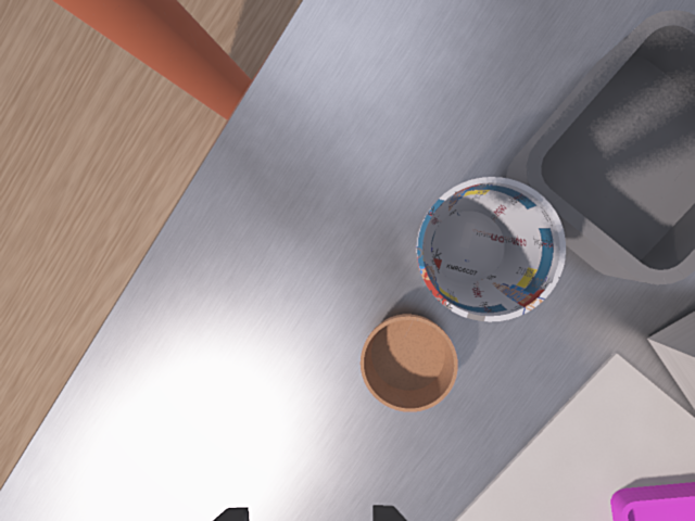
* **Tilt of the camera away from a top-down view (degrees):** 7 deg
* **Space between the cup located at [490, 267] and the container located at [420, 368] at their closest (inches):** 0.6 inches
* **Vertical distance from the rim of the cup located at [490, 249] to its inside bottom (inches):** 2.4 inches
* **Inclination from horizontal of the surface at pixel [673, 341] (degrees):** 90 deg
